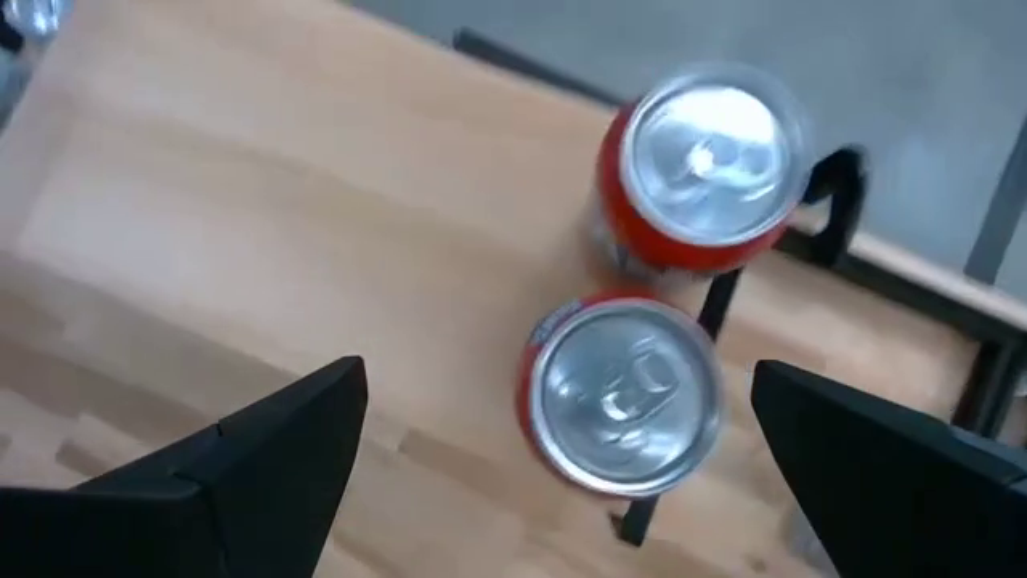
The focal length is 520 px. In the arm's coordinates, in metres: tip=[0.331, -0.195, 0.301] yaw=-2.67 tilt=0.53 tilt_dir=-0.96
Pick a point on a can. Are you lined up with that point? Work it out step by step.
Can: at (618, 392)
Where the gripper would land: (573, 376)
Offset right in the image ≈ 0.012 m
Offset up in the image ≈ -0.005 m
Image right, in the arm's axes = (cos(yaw), sin(yaw)) = (cos(-2.67), sin(-2.67)) = (-0.891, -0.454)
Image up, in the arm's axes = (-sin(yaw), cos(yaw)) = (0.454, -0.891)
Move = offset right · image right + offset up · image up = 0.012 · (-0.891, -0.454) + (-0.005) · (0.454, -0.891) = (-0.013, -0.001) m
Goal = tip + move = (0.331, -0.195) + (-0.013, -0.001) = (0.318, -0.196) m
Length of the move = √((-0.013)² + (-0.001)²) = 0.013 m
Lined up (within 0.02 m)? 0.013 < 0.02, so yes
